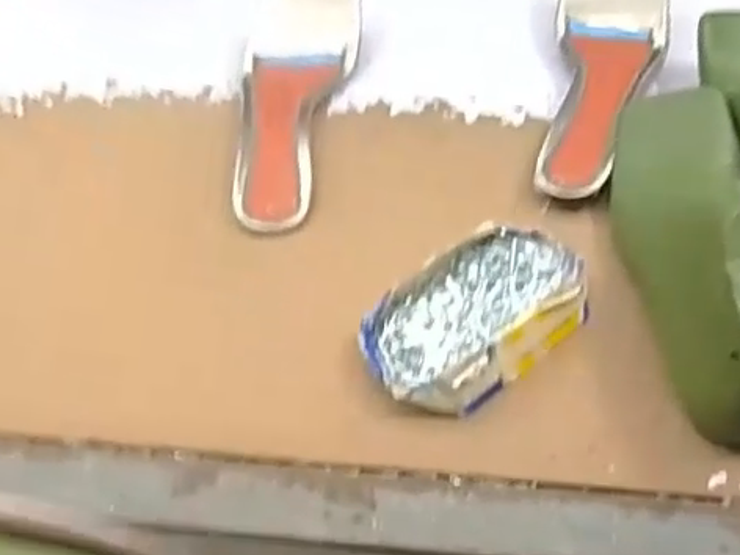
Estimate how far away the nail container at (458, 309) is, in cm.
51.3
